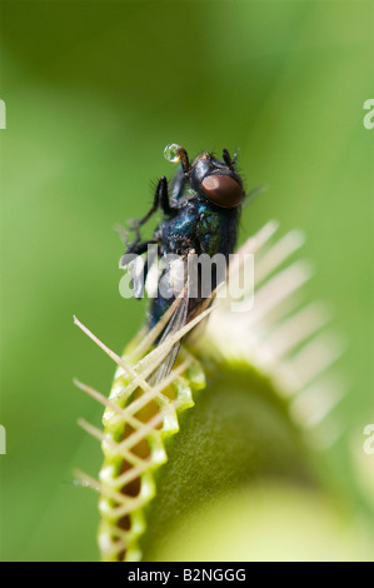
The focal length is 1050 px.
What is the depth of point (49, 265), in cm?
6.1
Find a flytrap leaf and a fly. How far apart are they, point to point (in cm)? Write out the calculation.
Flytrap leaf: pixel (228, 409), depth ≈ 4.1 cm
Fly: pixel (188, 234), depth ≈ 4.6 cm
Offset across the image ≈ 0.7 cm
Depth offset = 4.6 - 4.1 = 0.5 cm
Distance = sqrt(offset across the image^2 + depth offset^2) = sqrt(0.7^2 + 0.5^2) = 0.9 cm
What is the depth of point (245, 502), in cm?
4.0
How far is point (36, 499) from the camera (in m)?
0.056
